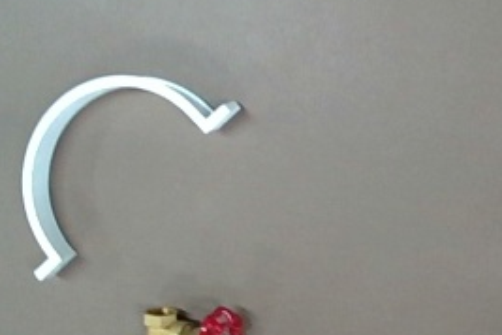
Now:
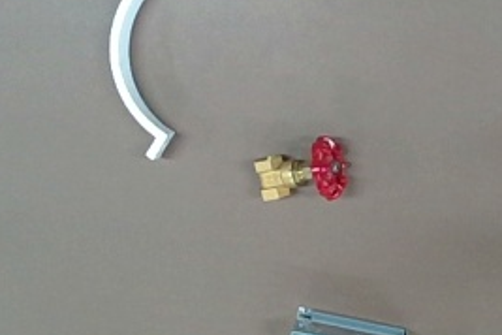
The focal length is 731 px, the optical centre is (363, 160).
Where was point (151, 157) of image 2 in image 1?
[39, 277]
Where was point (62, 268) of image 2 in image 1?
out of view
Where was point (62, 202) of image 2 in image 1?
out of view
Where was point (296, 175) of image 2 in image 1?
out of view
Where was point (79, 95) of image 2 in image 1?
out of view
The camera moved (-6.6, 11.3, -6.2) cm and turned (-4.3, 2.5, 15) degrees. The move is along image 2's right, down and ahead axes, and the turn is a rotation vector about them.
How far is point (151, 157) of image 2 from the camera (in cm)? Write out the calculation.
In image 1: (39, 277)
Lens distortion: small
Corrected for the turn = (39, 277) rotated by (4.3, -2.5, -15) degrees = (40, 308)
Shift in y = 308 - 157 = 151 px
Pixels from centre = 308 - 160 = 148 px
Depth = (focal length * move down - pixels from centre * move ahead) / shift = (731 * 11.3 - 148 * (-6.2)) / 151 = (8260.3 - (-917.6)) / 151 = 9177.9 / 151 = 60.8 cm
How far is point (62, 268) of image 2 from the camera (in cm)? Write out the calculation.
In image 1: out of view, so can't triangulate
Estimated depth ≈ 64.8 cm
